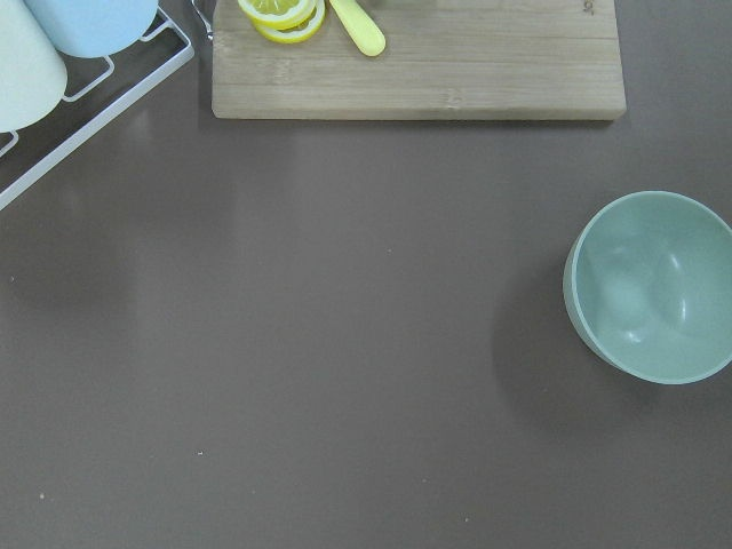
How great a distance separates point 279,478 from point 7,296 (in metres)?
0.235

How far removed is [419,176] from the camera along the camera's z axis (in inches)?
16.60

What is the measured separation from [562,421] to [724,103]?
30.9cm

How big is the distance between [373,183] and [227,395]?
0.635ft

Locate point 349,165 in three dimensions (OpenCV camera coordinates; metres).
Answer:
(-0.013, -0.088, 0.418)

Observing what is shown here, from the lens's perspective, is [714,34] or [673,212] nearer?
[673,212]

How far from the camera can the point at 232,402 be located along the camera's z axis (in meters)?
0.383

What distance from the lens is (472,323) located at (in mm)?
407

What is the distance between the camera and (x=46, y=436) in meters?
0.369

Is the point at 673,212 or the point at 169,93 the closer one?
the point at 673,212

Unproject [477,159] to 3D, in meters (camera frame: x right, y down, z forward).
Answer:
(0.089, -0.095, 0.428)

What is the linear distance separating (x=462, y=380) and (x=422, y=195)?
146 millimetres

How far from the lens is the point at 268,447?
0.380 metres

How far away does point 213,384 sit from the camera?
38.4cm

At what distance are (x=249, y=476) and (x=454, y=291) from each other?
0.202 metres

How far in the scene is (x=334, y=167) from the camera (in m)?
0.416

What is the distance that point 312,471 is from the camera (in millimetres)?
381

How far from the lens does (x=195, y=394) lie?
38.2 cm

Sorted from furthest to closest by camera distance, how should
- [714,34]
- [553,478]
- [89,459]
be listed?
1. [714,34]
2. [553,478]
3. [89,459]

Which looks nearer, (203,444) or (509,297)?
(203,444)

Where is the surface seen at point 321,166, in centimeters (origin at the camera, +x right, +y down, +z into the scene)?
(-3.5, -8.7, 41.6)

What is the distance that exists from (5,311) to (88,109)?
0.529 feet

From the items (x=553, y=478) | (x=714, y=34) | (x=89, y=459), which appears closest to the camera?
(x=89, y=459)
